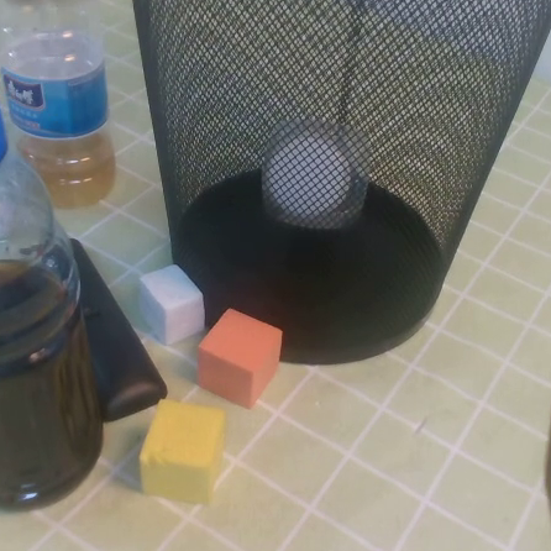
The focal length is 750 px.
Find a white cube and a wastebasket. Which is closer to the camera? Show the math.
White cube: at (172, 303), depth ~ 44.8 cm
Wastebasket: at (309, 83), depth ~ 34.6 cm
Compare the depths: 34.6 < 44.8
Closer to the camera: wastebasket
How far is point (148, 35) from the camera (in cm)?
35.9
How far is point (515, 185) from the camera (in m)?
0.64
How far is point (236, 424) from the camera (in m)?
0.43
